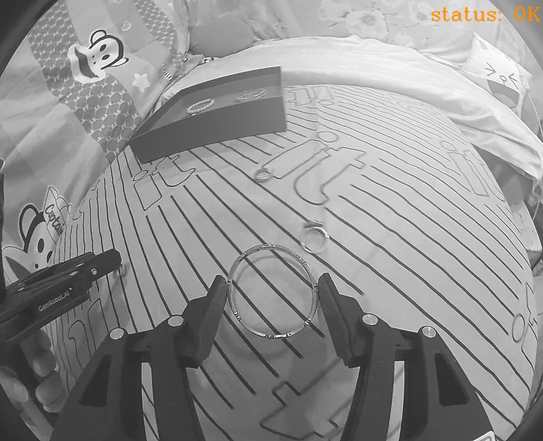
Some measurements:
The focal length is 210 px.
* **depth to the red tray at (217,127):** 24 centimeters
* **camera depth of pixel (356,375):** 9 centimeters
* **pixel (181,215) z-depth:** 19 centimeters
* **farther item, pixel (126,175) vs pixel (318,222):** pixel (126,175)
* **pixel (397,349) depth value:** 6 centimeters
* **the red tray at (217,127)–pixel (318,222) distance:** 18 centimeters
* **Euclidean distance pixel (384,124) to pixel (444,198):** 15 centimeters
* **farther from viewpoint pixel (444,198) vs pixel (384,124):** pixel (384,124)
